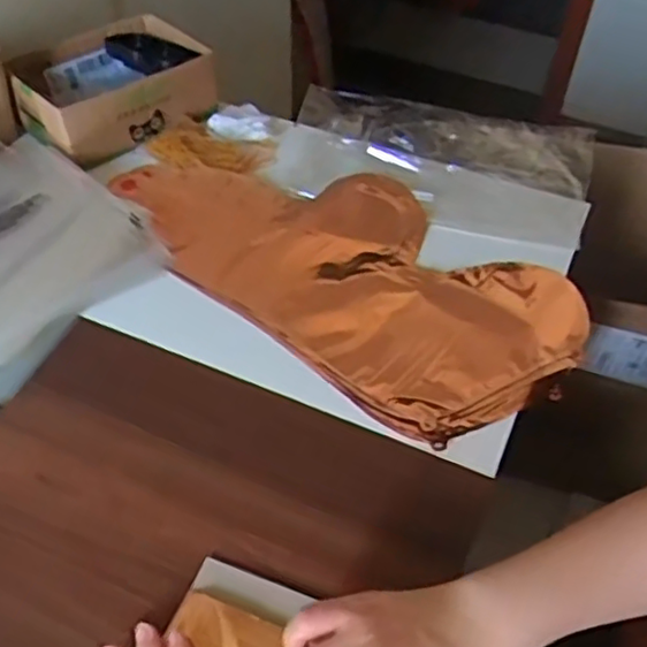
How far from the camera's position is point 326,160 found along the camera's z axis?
0.73m

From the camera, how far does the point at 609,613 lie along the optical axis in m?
0.41

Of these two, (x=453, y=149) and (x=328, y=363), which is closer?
(x=328, y=363)

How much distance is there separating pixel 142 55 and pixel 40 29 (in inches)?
7.70

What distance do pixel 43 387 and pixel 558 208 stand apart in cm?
51.2

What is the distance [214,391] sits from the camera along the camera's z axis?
0.54 metres

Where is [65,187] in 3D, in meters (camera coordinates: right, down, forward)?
(-0.239, -0.126, 0.663)

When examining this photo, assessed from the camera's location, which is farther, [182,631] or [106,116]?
[106,116]

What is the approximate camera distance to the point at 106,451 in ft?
1.66

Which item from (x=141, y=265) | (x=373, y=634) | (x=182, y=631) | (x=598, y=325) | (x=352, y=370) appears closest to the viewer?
(x=373, y=634)

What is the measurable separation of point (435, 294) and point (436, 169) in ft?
0.59

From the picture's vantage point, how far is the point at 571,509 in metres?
0.94

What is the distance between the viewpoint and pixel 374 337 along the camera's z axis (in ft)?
1.91

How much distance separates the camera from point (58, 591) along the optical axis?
0.44 meters

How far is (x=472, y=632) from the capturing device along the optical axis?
14.90 inches

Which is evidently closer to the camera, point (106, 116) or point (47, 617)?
point (47, 617)

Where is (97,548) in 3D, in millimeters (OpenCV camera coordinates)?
(-146, 145, 457)

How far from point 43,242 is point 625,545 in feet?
1.66

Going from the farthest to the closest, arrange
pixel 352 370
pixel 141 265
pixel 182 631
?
1. pixel 141 265
2. pixel 352 370
3. pixel 182 631

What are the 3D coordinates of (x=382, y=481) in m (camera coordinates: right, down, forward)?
(0.041, 0.109, 0.490)

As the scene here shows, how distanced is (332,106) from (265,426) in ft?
1.32

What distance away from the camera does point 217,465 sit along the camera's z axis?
502mm

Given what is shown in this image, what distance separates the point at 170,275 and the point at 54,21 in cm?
43.6
